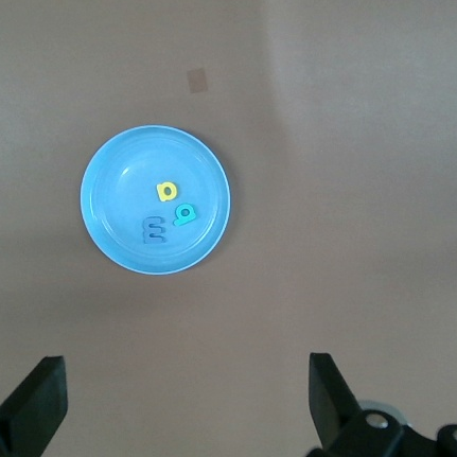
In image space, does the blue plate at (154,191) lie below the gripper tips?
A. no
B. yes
A.

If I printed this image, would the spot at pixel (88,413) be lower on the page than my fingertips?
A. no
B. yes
B.

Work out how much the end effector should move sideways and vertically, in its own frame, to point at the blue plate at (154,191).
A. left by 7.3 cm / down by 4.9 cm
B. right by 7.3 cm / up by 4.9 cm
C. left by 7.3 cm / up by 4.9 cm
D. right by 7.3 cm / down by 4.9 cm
C.

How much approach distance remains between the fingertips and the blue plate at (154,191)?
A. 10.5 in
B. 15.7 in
B.

